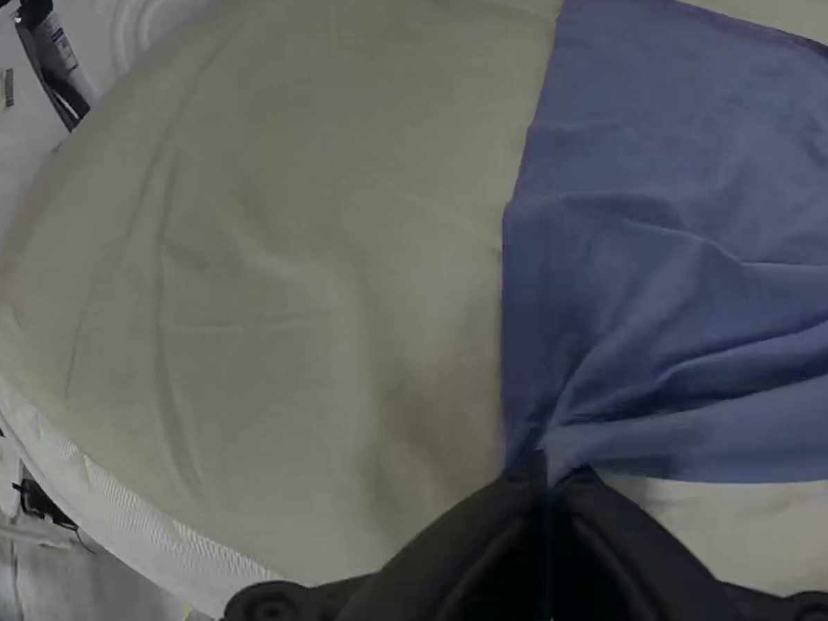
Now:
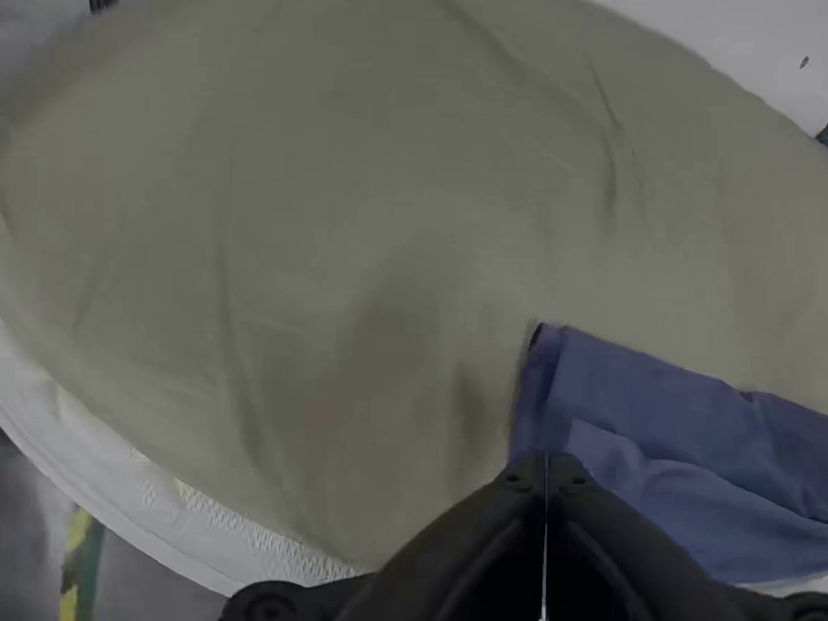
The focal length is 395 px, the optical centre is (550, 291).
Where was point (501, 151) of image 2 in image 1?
[429, 77]
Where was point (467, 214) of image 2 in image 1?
[386, 148]
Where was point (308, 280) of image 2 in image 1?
[222, 273]
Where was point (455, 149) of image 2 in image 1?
[375, 93]
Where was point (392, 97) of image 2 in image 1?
[313, 76]
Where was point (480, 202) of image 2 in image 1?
[401, 131]
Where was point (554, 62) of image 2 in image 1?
out of view
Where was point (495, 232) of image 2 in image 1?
[418, 156]
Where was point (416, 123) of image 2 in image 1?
[335, 87]
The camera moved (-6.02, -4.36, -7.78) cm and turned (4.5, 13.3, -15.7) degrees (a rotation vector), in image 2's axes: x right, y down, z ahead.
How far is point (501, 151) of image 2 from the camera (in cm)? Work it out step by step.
In image 1: (429, 77)
Lens distortion: too large to triangulate
Depth by eye ~ 32.0 cm
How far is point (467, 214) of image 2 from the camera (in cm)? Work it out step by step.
In image 1: (386, 148)
Lens distortion: too large to triangulate
Depth by eye ~ 26.9 cm
